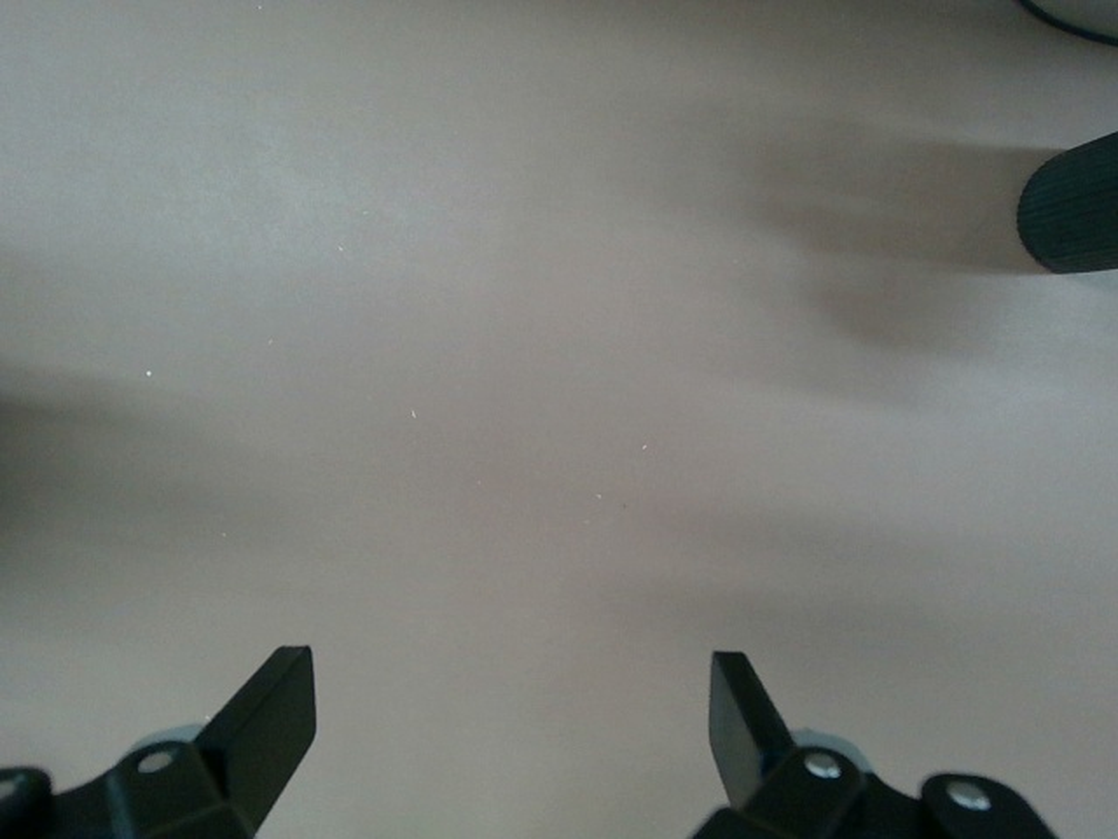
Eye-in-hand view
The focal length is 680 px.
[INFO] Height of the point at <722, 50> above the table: 0.000 m.
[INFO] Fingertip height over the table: 0.399 m.
